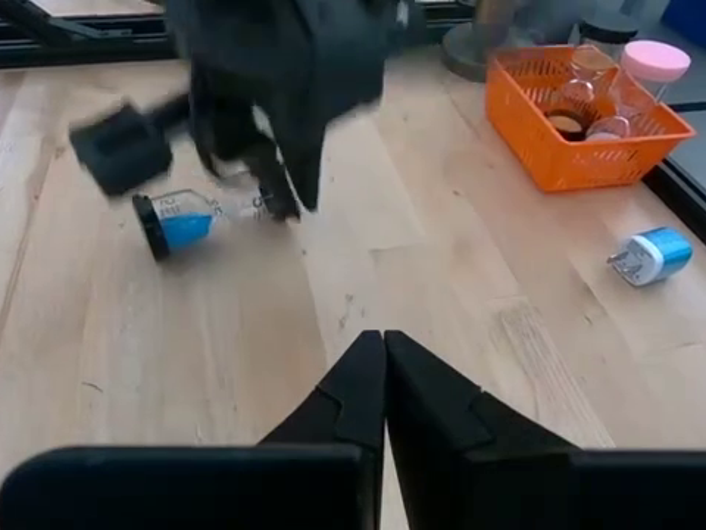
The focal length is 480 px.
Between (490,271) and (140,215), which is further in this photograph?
(490,271)

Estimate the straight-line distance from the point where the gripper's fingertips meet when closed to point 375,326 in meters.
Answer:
0.189

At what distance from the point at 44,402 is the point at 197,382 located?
0.080m

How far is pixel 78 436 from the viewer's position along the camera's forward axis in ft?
0.779

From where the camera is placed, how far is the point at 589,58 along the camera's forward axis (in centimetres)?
40.1

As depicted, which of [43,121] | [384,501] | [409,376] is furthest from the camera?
[43,121]

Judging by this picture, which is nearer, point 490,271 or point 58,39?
point 490,271

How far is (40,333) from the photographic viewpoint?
274 mm

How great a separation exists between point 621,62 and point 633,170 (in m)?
0.084

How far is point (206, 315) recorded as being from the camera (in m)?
0.293

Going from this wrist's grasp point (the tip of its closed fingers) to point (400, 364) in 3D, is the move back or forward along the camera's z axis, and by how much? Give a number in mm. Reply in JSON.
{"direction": "back", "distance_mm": 23}

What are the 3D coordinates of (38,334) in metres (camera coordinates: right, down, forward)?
(-0.186, 0.042, 0.274)

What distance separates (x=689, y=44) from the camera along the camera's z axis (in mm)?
2660

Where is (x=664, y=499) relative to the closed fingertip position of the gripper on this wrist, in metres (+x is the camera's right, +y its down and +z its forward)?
(0.017, -0.001, -0.073)

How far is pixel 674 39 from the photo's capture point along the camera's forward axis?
8.810 ft

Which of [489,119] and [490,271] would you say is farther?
[489,119]

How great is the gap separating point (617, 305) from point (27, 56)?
579mm

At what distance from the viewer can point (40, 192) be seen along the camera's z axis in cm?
35.4

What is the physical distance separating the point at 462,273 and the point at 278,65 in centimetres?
19.9

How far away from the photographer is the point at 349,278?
0.320 metres

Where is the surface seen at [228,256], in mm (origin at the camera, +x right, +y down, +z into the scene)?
(-86, -5, 325)

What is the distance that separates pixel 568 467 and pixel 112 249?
34.0cm

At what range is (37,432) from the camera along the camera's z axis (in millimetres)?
237

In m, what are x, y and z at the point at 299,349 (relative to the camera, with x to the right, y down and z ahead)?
(-0.032, 0.050, 0.282)

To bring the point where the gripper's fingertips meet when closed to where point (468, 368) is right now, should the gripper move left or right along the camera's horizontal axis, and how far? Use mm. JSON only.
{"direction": "right", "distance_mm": 61}

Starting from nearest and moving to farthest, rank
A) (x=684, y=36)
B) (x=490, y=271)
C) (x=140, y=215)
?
(x=140, y=215) → (x=490, y=271) → (x=684, y=36)

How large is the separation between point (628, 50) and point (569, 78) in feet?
0.256
